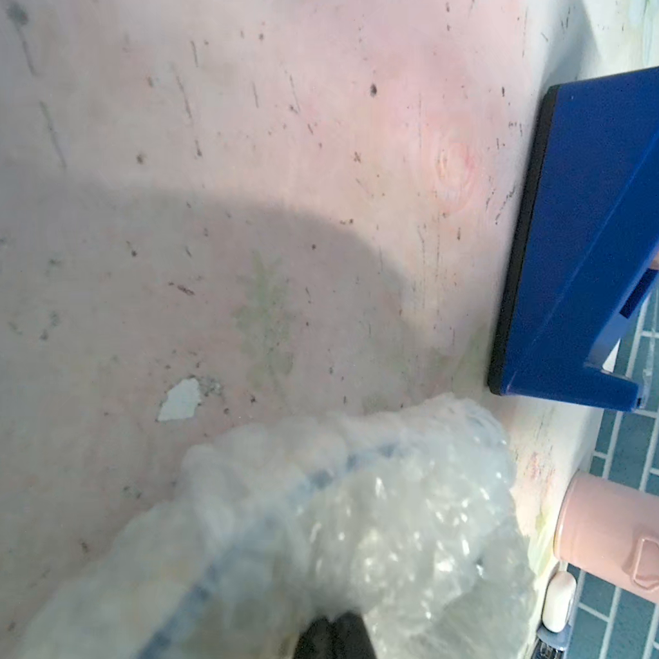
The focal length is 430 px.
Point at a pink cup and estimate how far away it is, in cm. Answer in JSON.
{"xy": [632, 536], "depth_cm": 39.3}
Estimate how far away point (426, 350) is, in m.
0.184
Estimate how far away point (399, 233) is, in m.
0.156
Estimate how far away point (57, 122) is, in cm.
7.7
